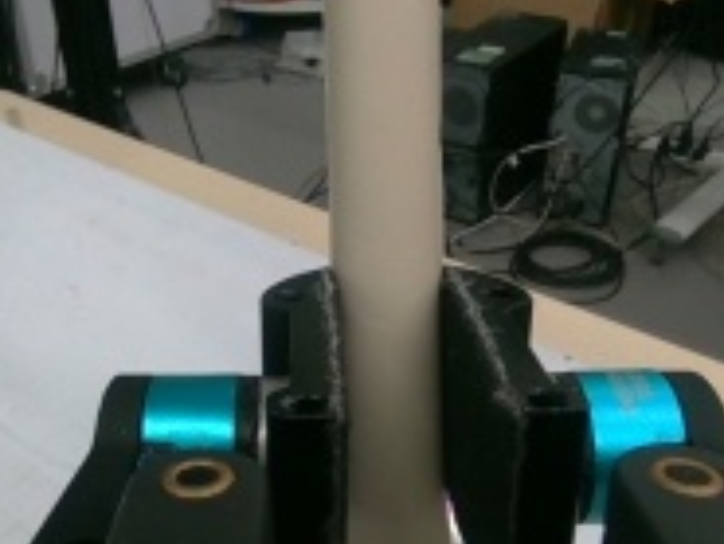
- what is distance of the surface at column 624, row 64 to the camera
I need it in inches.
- Roughly 68.2 in.
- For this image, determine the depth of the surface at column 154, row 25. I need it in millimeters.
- It's 2492 mm away.
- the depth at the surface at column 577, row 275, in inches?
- Depth: 67.0 in.
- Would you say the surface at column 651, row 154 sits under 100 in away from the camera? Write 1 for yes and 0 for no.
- 1
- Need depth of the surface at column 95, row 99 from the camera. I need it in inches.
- Maybe 62.9 in.
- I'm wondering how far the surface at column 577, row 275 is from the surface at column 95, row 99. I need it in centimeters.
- roughly 99.0 cm
